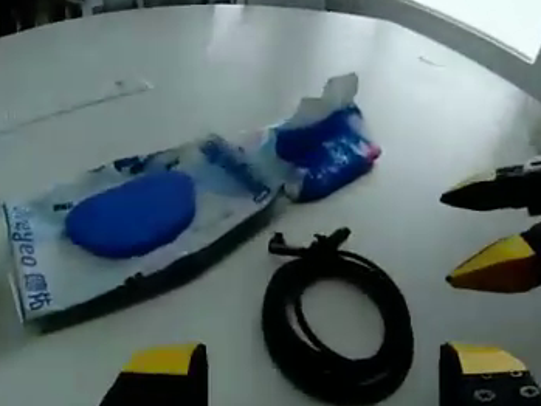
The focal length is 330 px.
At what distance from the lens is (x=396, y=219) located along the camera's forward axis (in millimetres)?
289

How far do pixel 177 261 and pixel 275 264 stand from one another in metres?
0.070

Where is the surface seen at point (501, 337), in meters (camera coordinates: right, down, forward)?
(0.178, 0.112, 0.200)

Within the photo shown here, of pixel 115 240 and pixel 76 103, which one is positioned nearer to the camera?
pixel 115 240

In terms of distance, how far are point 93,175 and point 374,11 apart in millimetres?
2639

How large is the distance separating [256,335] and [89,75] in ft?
1.501

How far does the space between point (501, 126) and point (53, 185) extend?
760 millimetres

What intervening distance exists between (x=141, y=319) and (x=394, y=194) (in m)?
0.257

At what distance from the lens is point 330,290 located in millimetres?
225

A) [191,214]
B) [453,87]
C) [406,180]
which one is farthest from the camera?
[453,87]

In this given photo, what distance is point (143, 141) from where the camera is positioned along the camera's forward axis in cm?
32.4

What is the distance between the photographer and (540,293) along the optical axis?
9.19 inches

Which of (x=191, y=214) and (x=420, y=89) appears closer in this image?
(x=191, y=214)

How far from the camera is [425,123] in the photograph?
46.9cm

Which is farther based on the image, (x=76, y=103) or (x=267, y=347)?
(x=76, y=103)

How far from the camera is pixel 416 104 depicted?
52.3 cm

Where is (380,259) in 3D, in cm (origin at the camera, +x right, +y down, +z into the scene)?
(8.7, 4.6, 25.1)

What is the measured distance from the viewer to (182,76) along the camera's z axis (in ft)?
1.493

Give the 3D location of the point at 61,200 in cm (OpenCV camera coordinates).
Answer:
(-17.4, 0.0, 23.2)

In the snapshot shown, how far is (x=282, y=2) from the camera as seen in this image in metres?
1.251

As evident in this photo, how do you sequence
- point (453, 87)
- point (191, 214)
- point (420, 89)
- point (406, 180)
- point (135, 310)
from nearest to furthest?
point (135, 310) → point (191, 214) → point (406, 180) → point (420, 89) → point (453, 87)

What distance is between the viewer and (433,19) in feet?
6.119

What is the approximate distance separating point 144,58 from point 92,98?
160 mm
